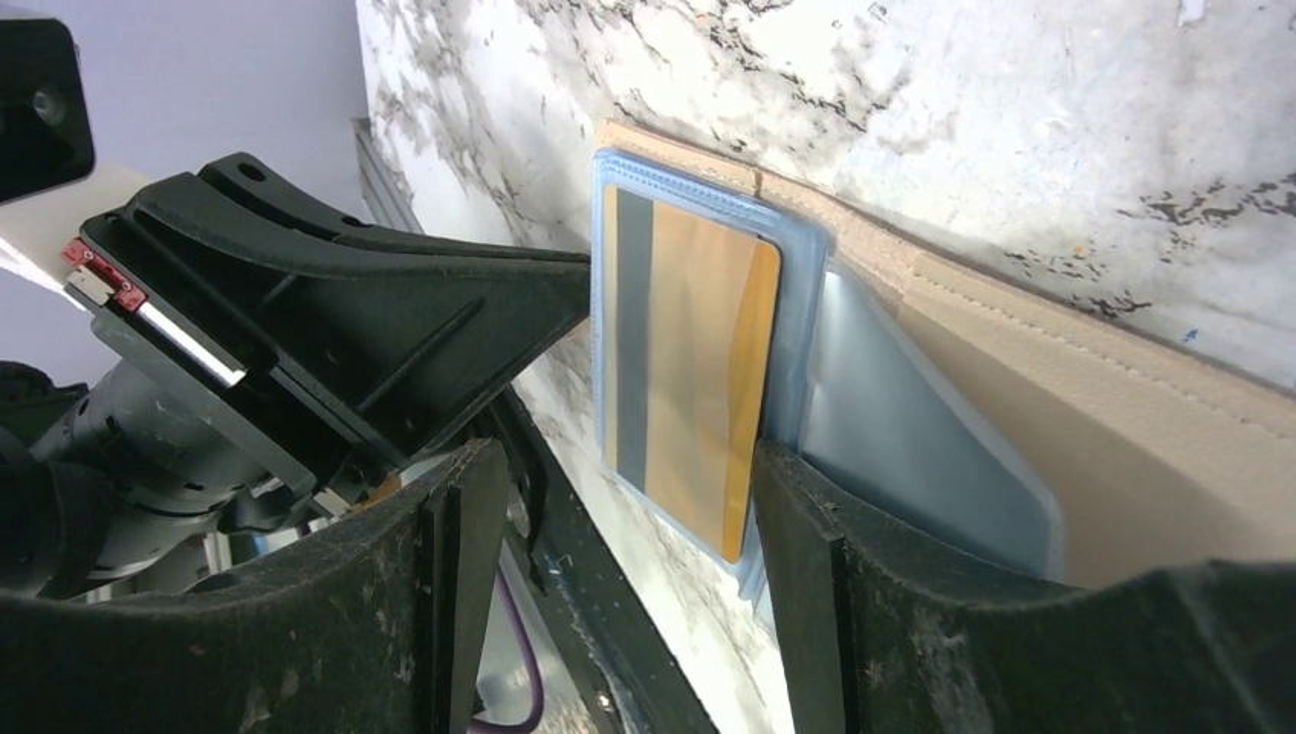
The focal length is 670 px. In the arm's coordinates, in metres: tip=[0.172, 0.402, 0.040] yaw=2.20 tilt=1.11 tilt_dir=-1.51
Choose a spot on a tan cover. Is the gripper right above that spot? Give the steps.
Tan cover: at (1154, 439)
Spot straight below the gripper: (710, 431)
Offset right in the image ≈ 0.086 m
Offset up in the image ≈ 0.033 m
Image right, in the arm's axes = (cos(yaw), sin(yaw)) = (cos(2.20), sin(2.20)) = (-0.589, 0.808)
Image up, in the arm's axes = (-sin(yaw), cos(yaw)) = (-0.808, -0.589)
Move = offset right * image right + offset up * image up = 0.086 * (-0.589, 0.808) + 0.033 * (-0.808, -0.589) = (-0.077, 0.050) m
Goal = tip + move = (0.172, 0.402) + (-0.077, 0.050) = (0.095, 0.452) m
Distance to move = sqrt((-0.077)^2 + 0.050^2) = 0.092 m
Lined up (within 0.02 m)? 0.092 >= 0.02, so no
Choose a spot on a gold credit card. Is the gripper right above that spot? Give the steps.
Gold credit card: at (690, 271)
Spot straight below the gripper: (710, 431)
Offset right in the image ≈ -0.005 m
Offset up in the image ≈ 0.038 m
Image right, in the arm's axes = (cos(yaw), sin(yaw)) = (cos(2.20), sin(2.20)) = (-0.589, 0.808)
Image up, in the arm's axes = (-sin(yaw), cos(yaw)) = (-0.808, -0.589)
Move = offset right * image right + offset up * image up = -0.005 * (-0.589, 0.808) + 0.038 * (-0.808, -0.589) = (-0.028, -0.026) m
Goal = tip + move = (0.172, 0.402) + (-0.028, -0.026) = (0.144, 0.376) m
Distance to move = sqrt((-0.028)^2 + (-0.026)^2) = 0.038 m
Lined up (within 0.02 m)? 0.038 >= 0.02, so no
